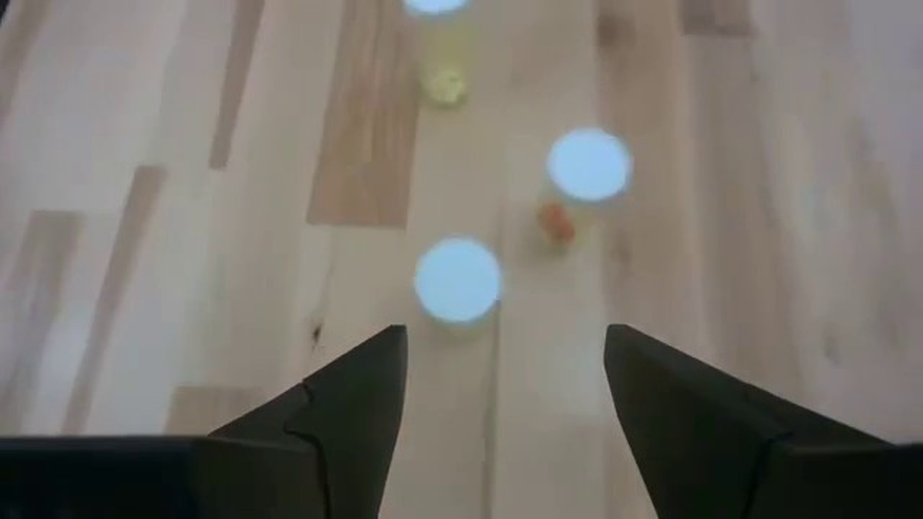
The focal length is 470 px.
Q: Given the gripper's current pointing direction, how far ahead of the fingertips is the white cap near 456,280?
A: It's 3.7 cm.
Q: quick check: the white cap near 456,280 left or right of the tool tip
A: My answer: left.
